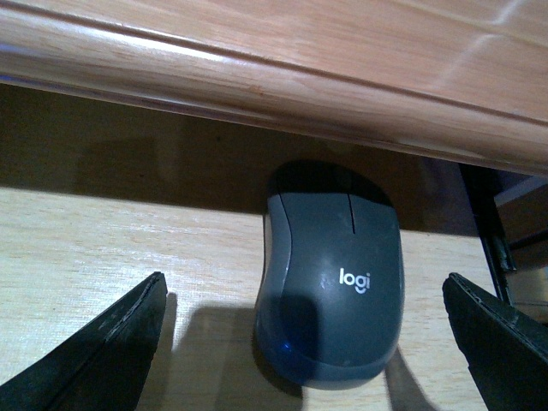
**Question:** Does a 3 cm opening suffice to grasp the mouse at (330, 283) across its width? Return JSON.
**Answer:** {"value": false}

